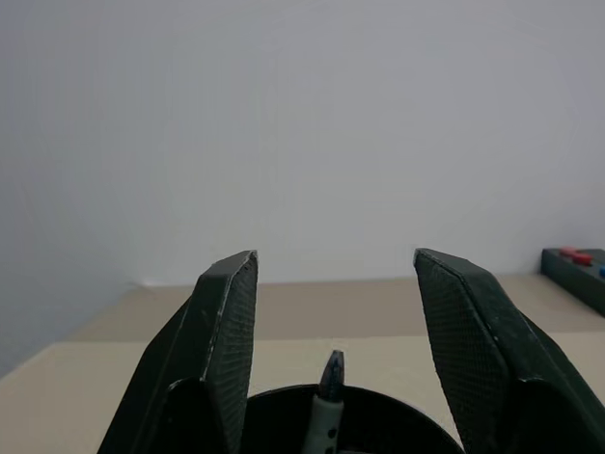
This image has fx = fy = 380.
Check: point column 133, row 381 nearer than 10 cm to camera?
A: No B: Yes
B
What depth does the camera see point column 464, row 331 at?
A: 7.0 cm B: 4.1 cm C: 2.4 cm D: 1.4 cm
A
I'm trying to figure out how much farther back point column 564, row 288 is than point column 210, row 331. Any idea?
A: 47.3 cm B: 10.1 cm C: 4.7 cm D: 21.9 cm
A
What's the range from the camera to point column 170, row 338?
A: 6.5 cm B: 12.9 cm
A
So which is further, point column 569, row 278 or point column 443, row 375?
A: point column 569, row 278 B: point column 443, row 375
A
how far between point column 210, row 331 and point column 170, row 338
0.8 cm
